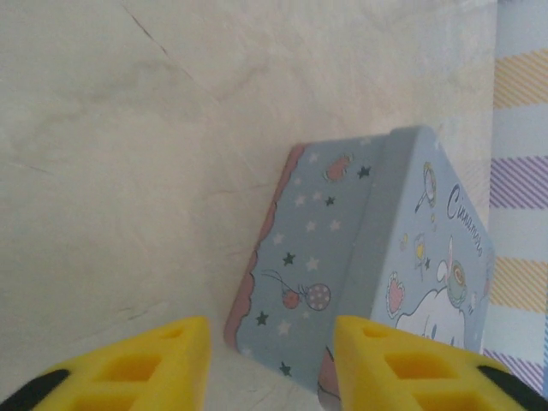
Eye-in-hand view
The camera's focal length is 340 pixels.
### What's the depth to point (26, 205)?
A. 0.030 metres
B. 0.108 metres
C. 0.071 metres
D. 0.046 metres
B

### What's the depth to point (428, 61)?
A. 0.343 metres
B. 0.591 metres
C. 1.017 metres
A

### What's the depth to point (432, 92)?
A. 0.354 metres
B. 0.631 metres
A

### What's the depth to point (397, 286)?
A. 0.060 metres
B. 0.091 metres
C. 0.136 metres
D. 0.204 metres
C

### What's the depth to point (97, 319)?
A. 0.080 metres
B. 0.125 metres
B

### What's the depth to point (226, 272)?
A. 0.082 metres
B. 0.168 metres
B

